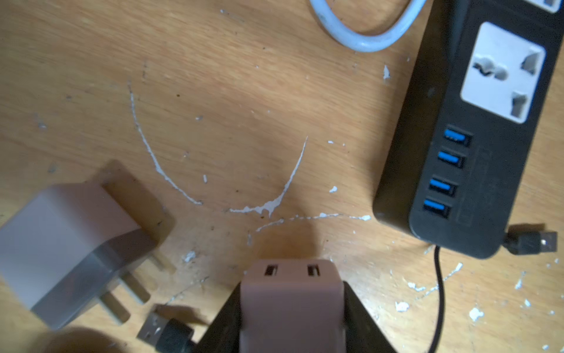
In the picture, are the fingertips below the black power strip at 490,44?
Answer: Yes.
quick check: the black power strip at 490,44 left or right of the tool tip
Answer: Right.
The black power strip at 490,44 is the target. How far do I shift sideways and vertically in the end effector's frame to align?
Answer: 88 mm right, 98 mm up.
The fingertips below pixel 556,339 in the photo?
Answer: No.
